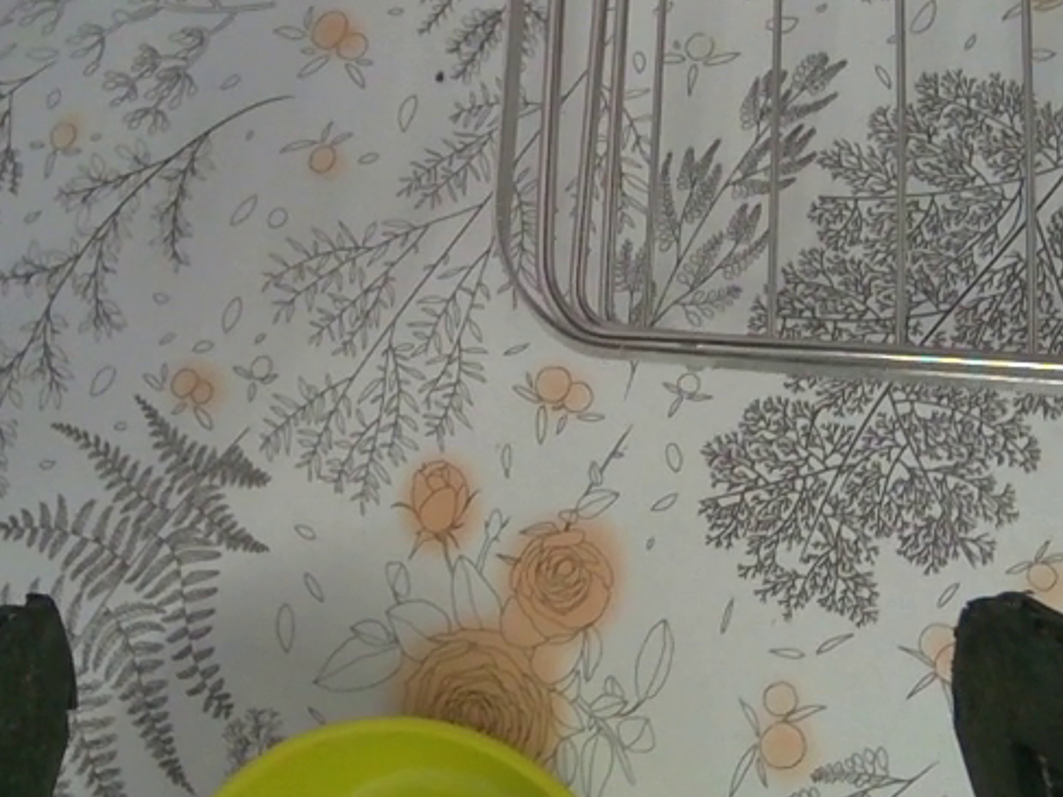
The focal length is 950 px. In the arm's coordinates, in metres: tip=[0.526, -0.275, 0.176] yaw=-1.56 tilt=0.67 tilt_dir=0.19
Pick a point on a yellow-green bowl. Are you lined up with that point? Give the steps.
Yellow-green bowl: at (378, 774)
Going straight down, the gripper lands at: (595, 570)
Gap right in the picture ≈ -0.053 m
Gap up in the picture ≈ -0.047 m
Picture right, in the arm's axes = (cos(yaw), sin(yaw)) = (cos(-1.56), sin(-1.56)) = (0.011, -1.000)
Picture up, in the arm's axes = (-sin(yaw), cos(yaw)) = (1.000, 0.011)
Move = gap right × picture right + gap up × picture up = -0.053 × (0.011, -1.000) + (-0.047) × (1.000, 0.011) = (-0.048, 0.052) m
Target = tip + move = (0.526, -0.275) + (-0.048, 0.052) = (0.478, -0.223) m
Distance to move = √((-0.048)² + 0.052²) = 0.071 m
Lined up (within 0.02 m)? 0.071 ≥ 0.02, so no
